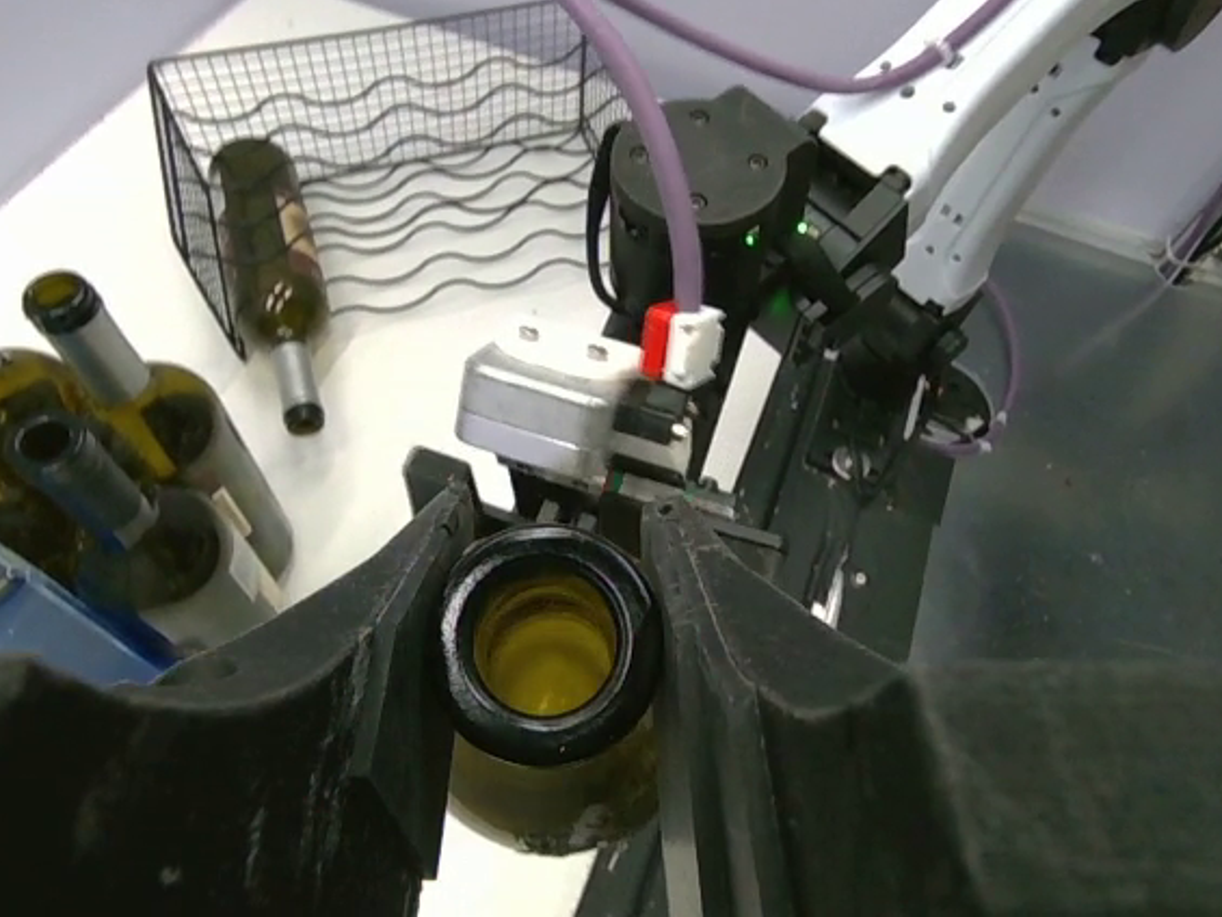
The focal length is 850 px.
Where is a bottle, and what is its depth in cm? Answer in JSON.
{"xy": [161, 407], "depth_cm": 43.7}
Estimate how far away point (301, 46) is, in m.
0.919
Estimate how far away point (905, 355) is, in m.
0.616
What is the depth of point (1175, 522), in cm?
67.6
